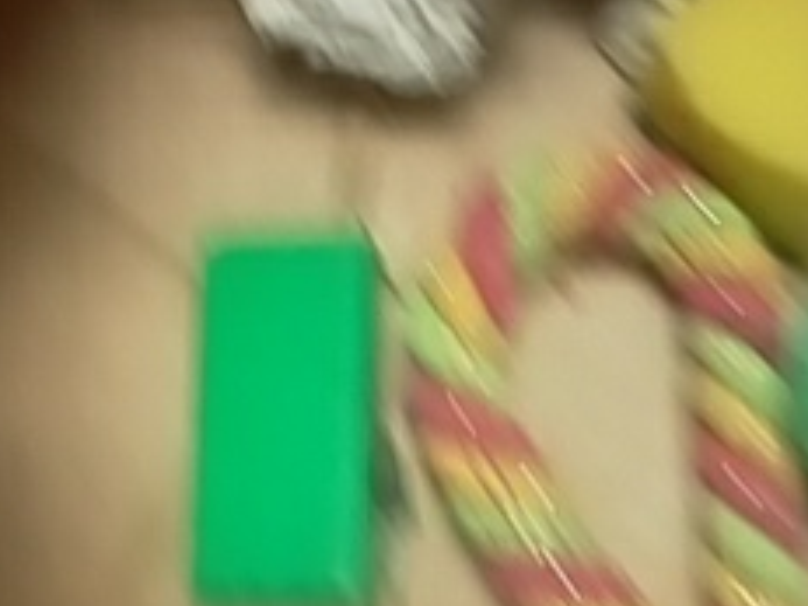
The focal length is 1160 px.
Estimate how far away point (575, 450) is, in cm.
21.0
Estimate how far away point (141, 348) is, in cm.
21.0
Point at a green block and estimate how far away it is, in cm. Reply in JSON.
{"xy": [285, 345], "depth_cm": 19.1}
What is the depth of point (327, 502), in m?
0.185
